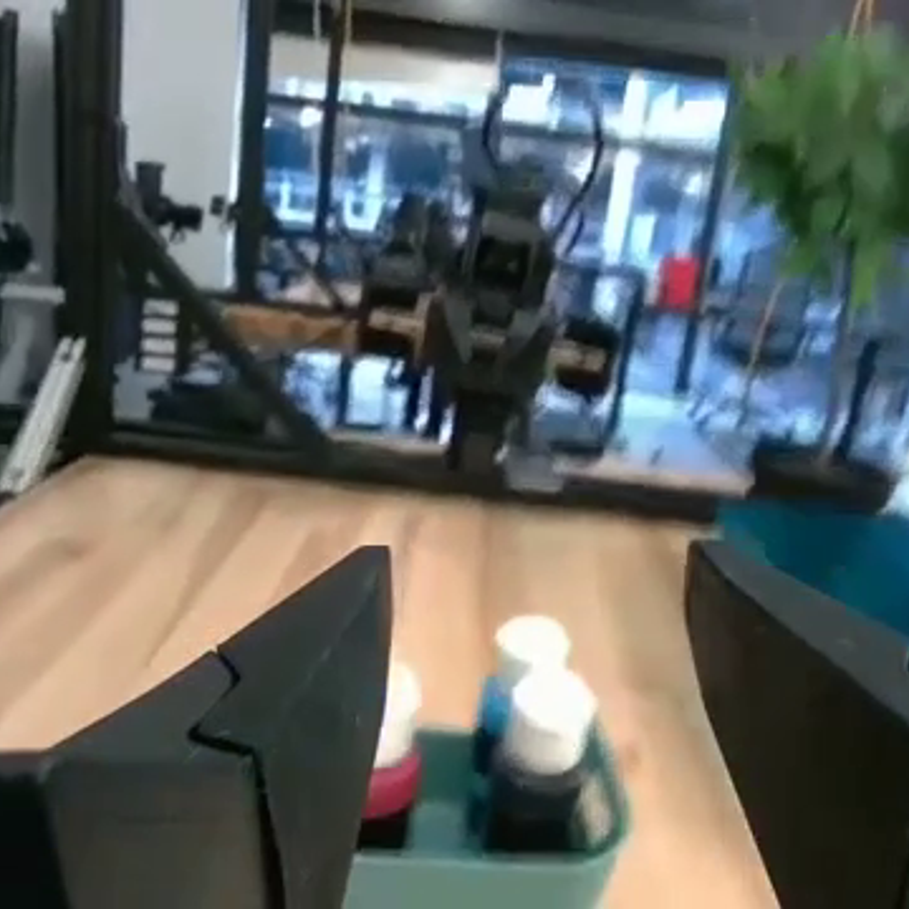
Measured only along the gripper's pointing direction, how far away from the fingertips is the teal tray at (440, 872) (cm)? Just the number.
9.7
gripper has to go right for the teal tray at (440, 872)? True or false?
False
